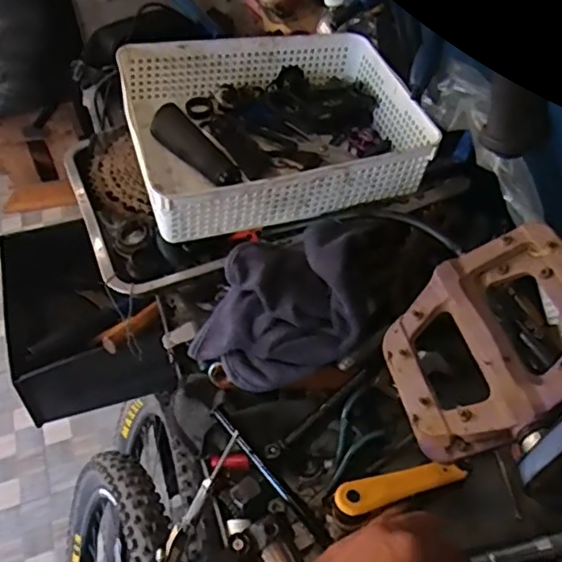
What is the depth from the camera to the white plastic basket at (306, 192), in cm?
70.7
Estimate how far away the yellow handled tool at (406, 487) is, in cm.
53.9
